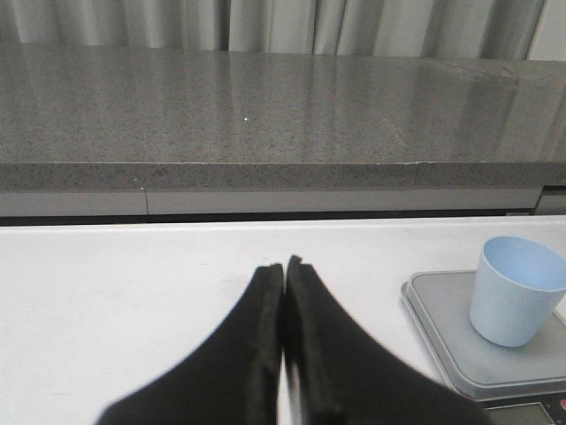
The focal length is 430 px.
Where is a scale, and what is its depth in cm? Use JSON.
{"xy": [517, 382], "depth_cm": 37.5}
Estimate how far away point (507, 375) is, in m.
0.38
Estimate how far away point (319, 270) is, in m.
0.54
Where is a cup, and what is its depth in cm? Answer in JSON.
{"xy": [519, 287], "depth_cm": 36.3}
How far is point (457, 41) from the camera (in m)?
1.20
